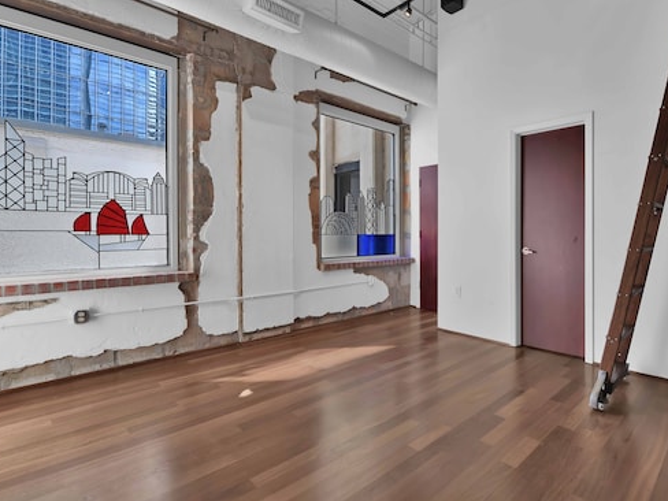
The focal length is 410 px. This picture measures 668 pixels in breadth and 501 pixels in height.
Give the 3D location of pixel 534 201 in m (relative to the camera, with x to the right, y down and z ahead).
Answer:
(1.91, -0.46, 3.74)

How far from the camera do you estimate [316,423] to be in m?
2.45

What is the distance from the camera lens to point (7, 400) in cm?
304

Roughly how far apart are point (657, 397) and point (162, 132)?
4.51 m

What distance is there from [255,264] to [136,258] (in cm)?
108

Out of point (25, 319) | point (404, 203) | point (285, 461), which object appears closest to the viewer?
point (285, 461)

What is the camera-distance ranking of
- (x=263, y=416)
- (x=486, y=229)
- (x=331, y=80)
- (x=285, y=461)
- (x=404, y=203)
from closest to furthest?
(x=285, y=461)
(x=263, y=416)
(x=486, y=229)
(x=331, y=80)
(x=404, y=203)

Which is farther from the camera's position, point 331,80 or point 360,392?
point 331,80

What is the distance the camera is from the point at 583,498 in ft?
5.39

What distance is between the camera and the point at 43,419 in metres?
2.69

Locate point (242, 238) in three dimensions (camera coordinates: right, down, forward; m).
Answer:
(-0.90, -0.12, 4.30)

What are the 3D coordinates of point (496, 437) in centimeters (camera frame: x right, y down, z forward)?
(89, 102, 218)

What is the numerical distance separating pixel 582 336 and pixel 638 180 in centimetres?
139

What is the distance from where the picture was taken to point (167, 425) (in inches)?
99.6

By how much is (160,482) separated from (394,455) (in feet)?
3.57

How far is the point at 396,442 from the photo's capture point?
7.16ft

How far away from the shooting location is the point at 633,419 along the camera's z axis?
2.30 m

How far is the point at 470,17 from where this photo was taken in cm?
417

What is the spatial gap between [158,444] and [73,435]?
1.74ft

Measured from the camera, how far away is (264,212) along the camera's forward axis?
442 centimetres

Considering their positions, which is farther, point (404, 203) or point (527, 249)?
point (404, 203)

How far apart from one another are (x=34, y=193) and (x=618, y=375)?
4.46 m

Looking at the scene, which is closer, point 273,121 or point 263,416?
point 263,416
